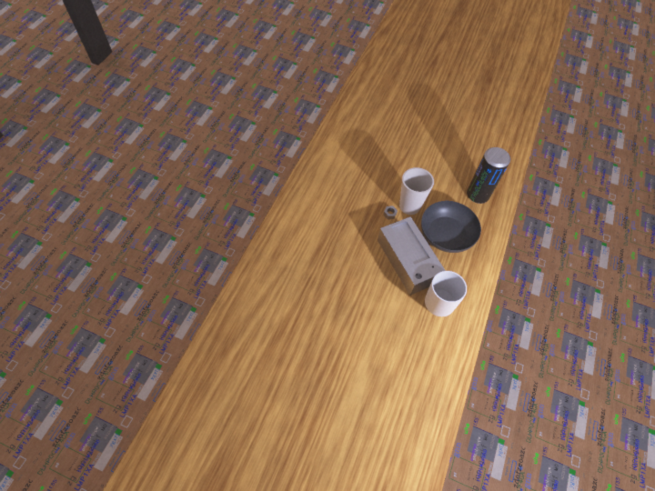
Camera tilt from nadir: 30 degrees
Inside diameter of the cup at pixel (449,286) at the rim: 60 mm
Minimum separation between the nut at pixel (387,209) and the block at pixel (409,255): 33 mm
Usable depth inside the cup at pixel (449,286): 71 mm
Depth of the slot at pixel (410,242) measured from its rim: 6 mm
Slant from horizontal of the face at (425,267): 0 degrees
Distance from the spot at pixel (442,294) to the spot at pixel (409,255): 102 mm
